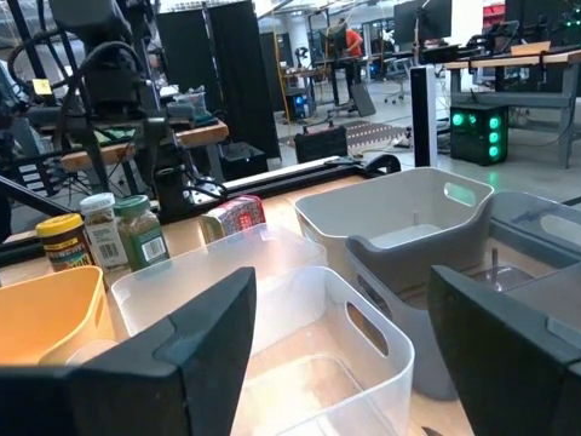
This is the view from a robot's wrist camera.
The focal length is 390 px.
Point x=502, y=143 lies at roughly 294.0 centimetres from the camera.
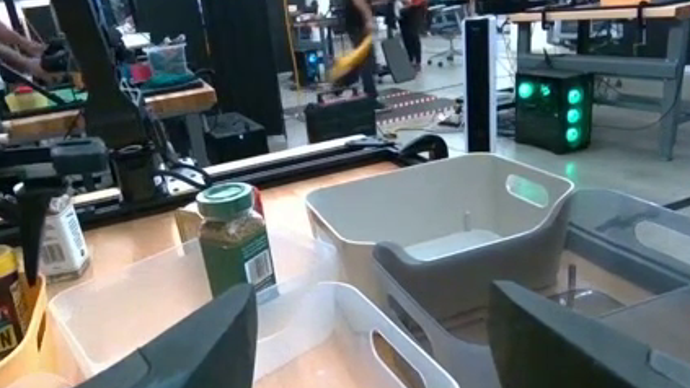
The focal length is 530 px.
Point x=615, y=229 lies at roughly 39.8 centimetres from the camera.
